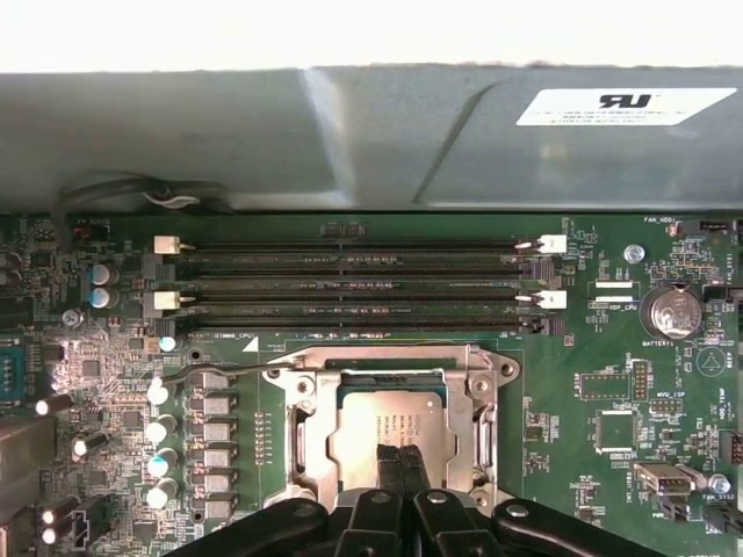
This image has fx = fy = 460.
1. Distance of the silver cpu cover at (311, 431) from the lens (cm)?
Roughly 17.8cm from the viewpoint.
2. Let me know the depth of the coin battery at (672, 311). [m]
Maybe 0.180m.
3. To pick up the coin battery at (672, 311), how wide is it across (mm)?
23mm wide.
